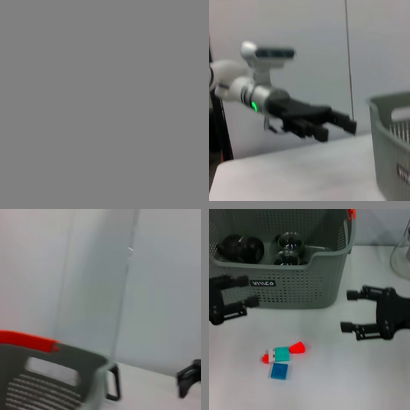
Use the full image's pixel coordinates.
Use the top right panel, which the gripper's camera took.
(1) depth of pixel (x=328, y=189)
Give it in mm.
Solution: It's 541 millimeters away.
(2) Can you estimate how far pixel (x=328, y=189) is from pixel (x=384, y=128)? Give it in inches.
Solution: Around 8.0 inches, point to point.
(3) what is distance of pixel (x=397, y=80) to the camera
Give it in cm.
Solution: Its depth is about 80.6 centimeters.
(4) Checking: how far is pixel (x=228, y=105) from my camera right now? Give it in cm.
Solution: About 75.4 centimeters from the camera.
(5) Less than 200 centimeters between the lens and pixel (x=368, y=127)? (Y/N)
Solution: Y
